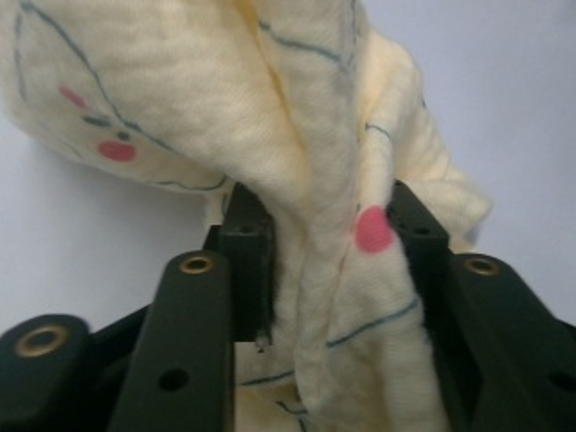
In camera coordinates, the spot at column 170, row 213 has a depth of 136 mm.
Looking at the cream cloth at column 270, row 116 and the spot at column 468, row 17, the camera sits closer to the cream cloth at column 270, row 116.
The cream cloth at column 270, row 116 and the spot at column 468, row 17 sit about 147 mm from each other.
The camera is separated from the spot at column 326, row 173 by 81 mm.
